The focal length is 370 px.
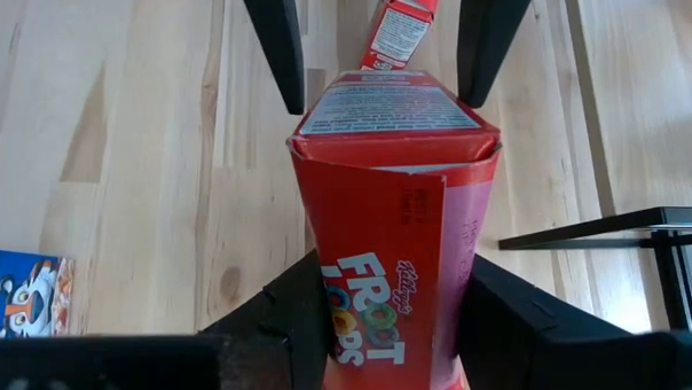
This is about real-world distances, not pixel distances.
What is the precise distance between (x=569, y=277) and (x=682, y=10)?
0.27m

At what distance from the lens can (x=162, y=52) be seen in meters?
0.37

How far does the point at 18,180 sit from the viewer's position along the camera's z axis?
32.5 cm

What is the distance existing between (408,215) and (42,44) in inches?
17.13

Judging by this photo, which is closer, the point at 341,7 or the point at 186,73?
the point at 186,73

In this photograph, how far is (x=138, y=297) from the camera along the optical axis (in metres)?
0.32

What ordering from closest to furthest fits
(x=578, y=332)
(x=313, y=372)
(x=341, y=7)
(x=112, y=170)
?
(x=578, y=332) < (x=313, y=372) < (x=112, y=170) < (x=341, y=7)

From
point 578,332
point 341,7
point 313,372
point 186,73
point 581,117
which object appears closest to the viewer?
point 578,332

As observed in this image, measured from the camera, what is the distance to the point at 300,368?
68 millimetres

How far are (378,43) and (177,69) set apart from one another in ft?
0.66

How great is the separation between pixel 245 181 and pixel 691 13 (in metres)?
0.42

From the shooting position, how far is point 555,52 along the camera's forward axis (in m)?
0.46

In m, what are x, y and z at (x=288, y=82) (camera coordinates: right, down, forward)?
(-0.015, -0.030, 0.100)

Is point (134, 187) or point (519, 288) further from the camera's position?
point (134, 187)

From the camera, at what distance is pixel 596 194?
428 millimetres

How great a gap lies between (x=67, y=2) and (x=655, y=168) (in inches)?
21.22

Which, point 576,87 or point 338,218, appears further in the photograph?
point 576,87

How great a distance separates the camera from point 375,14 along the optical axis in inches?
15.45

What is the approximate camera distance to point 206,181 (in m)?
0.35

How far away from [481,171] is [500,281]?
0.079 ft

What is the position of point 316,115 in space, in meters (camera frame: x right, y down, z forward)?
(-0.007, -0.019, 0.087)

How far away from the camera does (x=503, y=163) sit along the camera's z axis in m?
0.41

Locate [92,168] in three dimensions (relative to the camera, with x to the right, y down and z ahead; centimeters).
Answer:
(-22.8, -2.4, 33.8)
